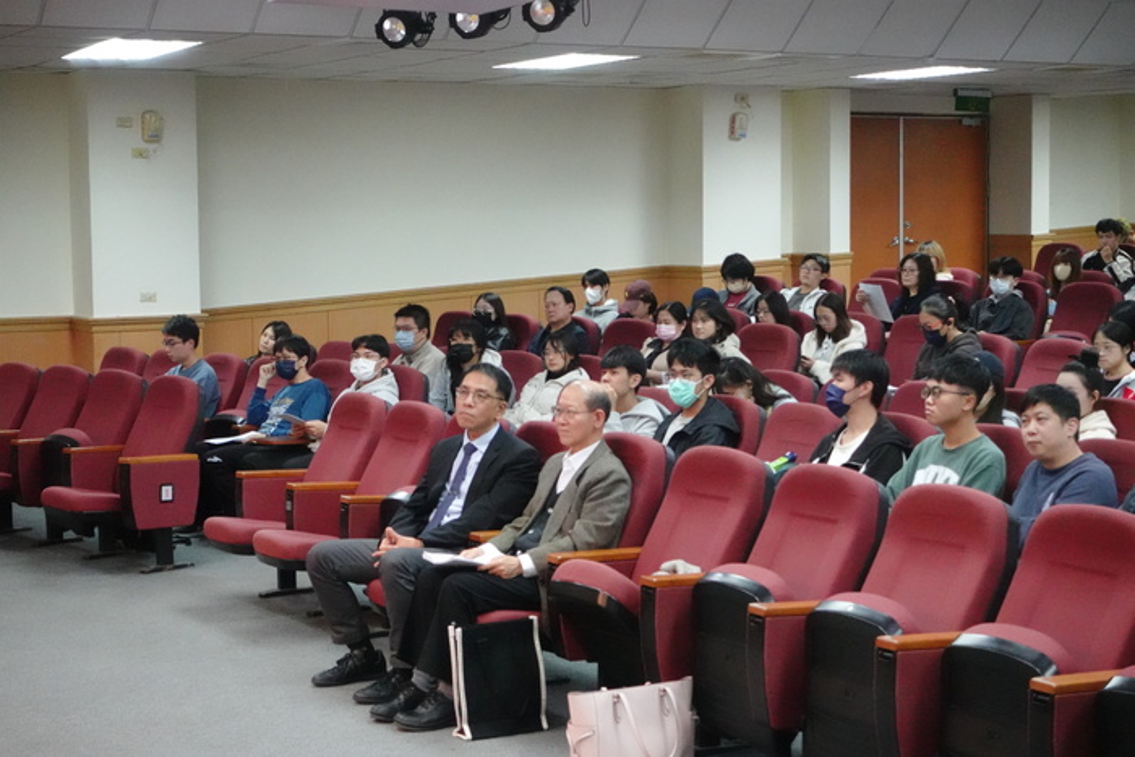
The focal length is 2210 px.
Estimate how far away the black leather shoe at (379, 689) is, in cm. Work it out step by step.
Edges: (356, 703), (411, 670)
Physical span parallel to the image plane ≈ 23.2 cm
Apparent span = √((411 - 356)² + (703 - 670)²) = 64 px
Distance from the camera = focal length × physical span / apparent span = 2210 × 23.2 / 64 = 801.1 cm
